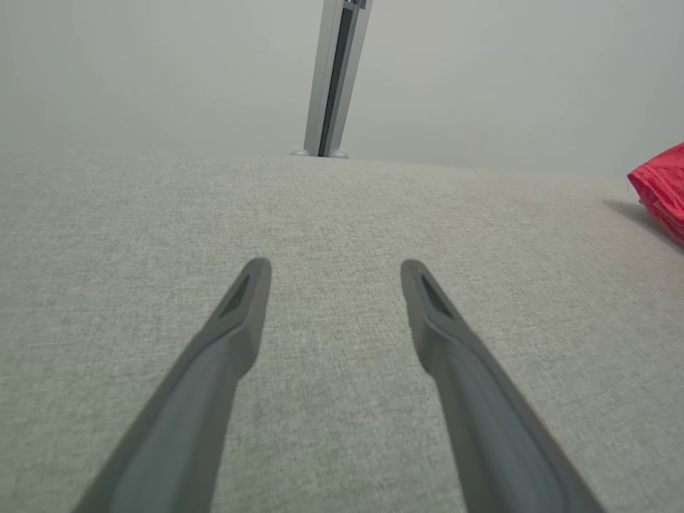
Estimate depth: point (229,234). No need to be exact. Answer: Maybe 20 centimetres.
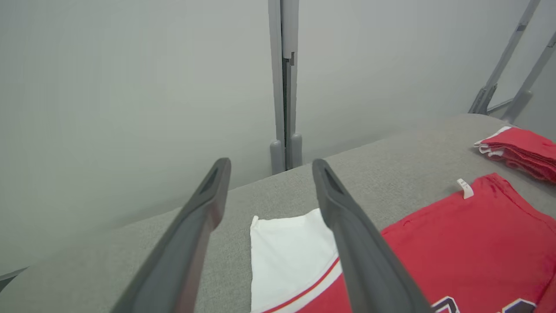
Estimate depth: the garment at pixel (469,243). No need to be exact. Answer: Maybe 27 centimetres.
